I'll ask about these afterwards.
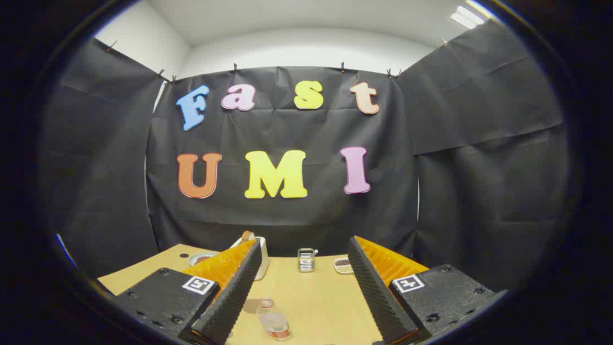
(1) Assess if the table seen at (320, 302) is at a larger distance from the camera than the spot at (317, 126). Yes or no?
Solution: No.
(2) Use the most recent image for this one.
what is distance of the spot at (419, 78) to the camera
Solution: 91.8 centimeters.
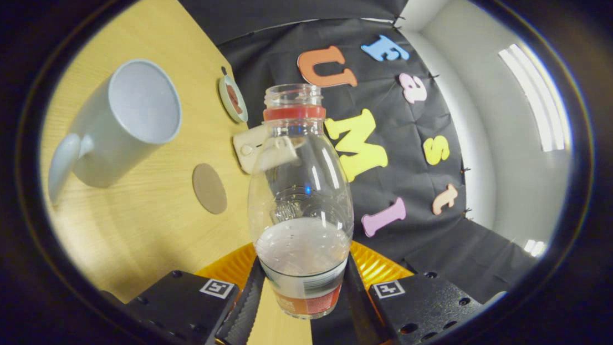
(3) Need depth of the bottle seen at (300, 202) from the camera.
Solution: 8.5 centimeters.
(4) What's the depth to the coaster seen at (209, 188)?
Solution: 29.0 centimeters.
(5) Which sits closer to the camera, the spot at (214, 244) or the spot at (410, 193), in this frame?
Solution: The spot at (214, 244).
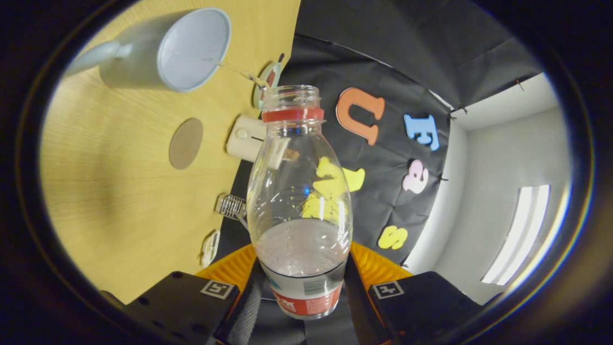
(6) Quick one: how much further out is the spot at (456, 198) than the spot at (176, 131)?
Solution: 133.6 centimeters.
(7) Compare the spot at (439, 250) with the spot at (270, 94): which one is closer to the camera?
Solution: The spot at (270, 94).
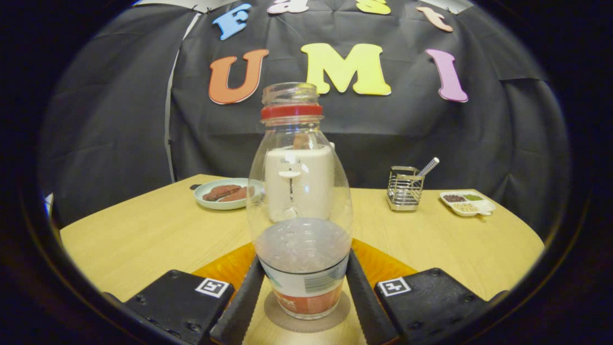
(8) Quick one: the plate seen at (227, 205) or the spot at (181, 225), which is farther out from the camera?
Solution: The plate seen at (227, 205).
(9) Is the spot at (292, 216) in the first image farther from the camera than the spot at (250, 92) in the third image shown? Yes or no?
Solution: Yes.
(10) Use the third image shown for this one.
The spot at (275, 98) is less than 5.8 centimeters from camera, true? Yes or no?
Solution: No.
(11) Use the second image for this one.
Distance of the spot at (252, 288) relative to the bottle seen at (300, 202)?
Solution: 6.4 centimeters.
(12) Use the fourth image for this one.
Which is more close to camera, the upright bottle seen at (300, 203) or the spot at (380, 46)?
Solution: The upright bottle seen at (300, 203).
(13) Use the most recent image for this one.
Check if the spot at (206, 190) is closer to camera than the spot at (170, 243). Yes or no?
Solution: No.
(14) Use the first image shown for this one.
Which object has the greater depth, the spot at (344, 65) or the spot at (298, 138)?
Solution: The spot at (344, 65).
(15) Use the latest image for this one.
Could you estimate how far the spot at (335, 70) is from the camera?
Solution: 58.8 centimeters.
